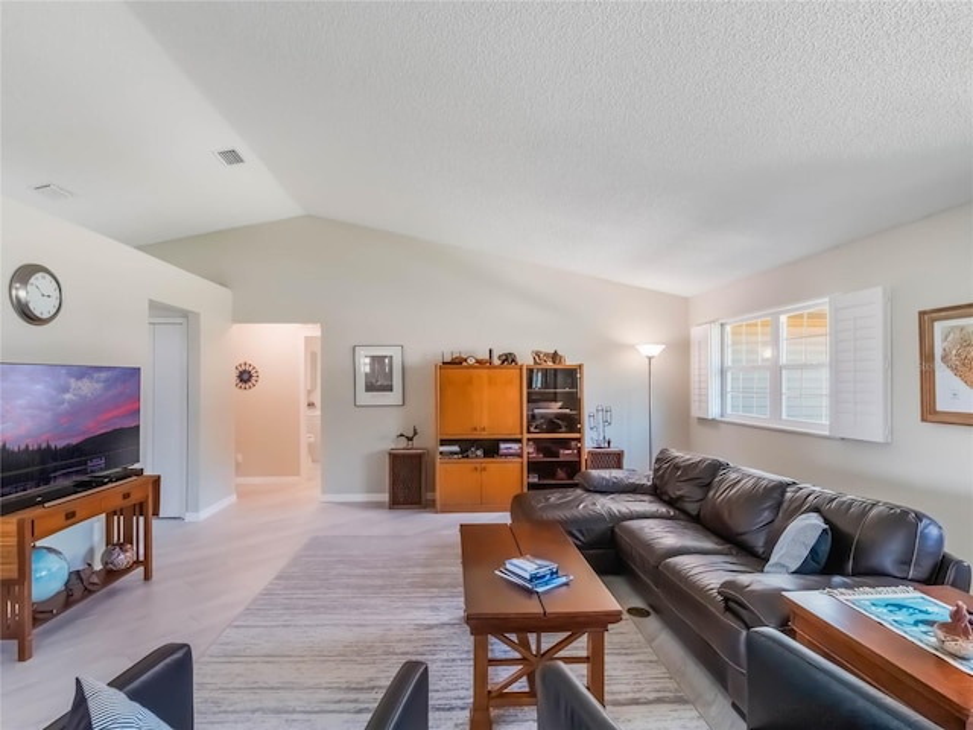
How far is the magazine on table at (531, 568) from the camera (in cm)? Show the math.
Edge pixels: (504, 562), (558, 575)
Physical size ≈ 24.8 cm
Size in the image = sqrt((558 - 504)^2 + (575 - 562)^2) = 56 px
Focal length ≈ 490 px
Depth = focal length * physical size / size in the image = 490 * 24.8 / 56 = 217.0 cm
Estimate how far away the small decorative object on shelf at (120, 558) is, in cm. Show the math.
Edge pixels: (101, 557), (135, 557)
Physical size ≈ 22.3 cm
Size in the image = 135 - 101 = 34 px
Depth = focal length * physical size / size in the image = 490 * 22.3 / 34 = 321.4 cm
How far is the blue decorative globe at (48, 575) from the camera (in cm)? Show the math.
Edge pixels: (46, 545), (46, 601)
Physical size ≈ 30.3 cm
Size in the image = 601 - 545 = 56 px
Depth = focal length * physical size / size in the image = 490 * 30.3 / 56 = 265.1 cm
